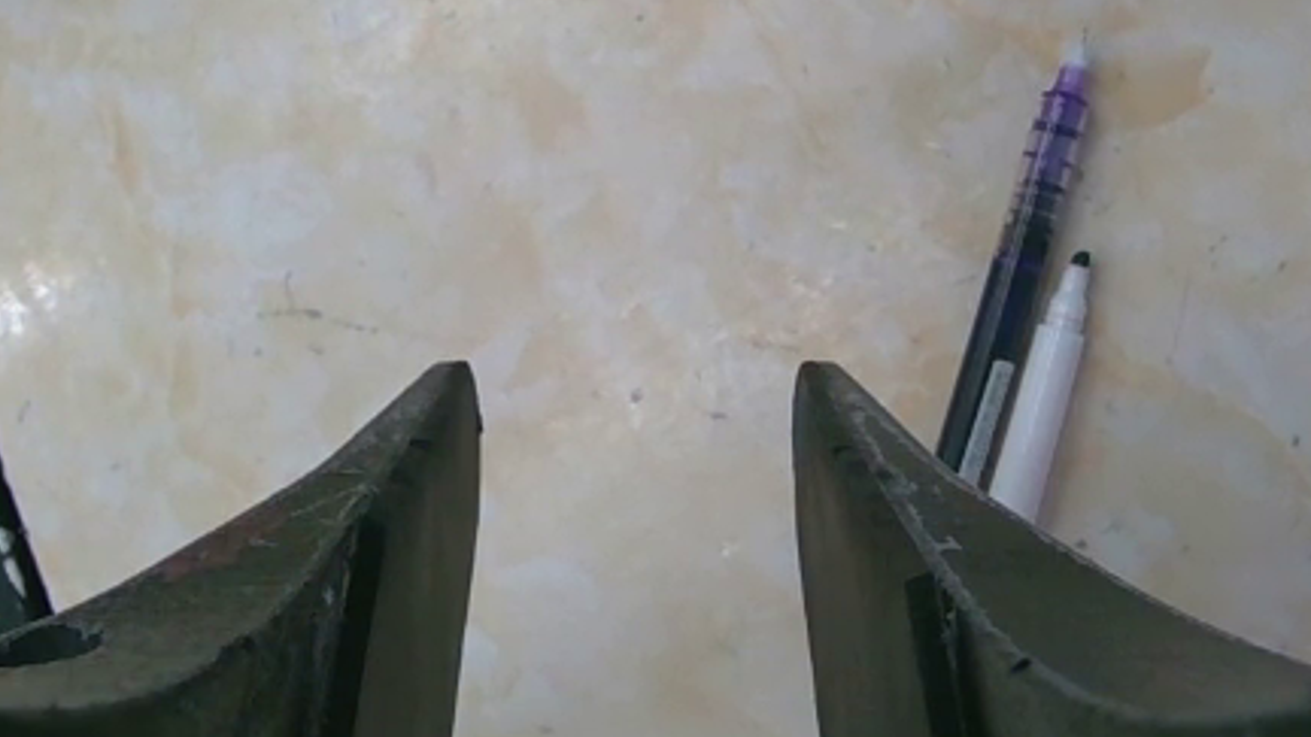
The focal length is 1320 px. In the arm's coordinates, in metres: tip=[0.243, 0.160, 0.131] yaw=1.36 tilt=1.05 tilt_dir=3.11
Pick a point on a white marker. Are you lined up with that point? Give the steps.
White marker: at (1024, 465)
Where the gripper would land if it went straight down: (821, 409)
Gap right in the image ~ 0.039 m
Gap up in the image ~ -0.010 m
Image right, in the arm's axes = (cos(yaw), sin(yaw)) = (cos(1.36), sin(1.36)) = (0.209, 0.978)
Image up, in the arm's axes = (-sin(yaw), cos(yaw)) = (-0.978, 0.209)
Move = gap right * image right + gap up * image up = 0.039 * (0.209, 0.978) + (-0.010) * (-0.978, 0.209) = (0.018, 0.036) m
Target = tip + move = (0.243, 0.160) + (0.018, 0.036) = (0.261, 0.196) m
Distance to move = sqrt(0.018**2 + 0.036**2) = 0.040 m
Lined up (within 0.02 m)? 0.040 >= 0.02, so no
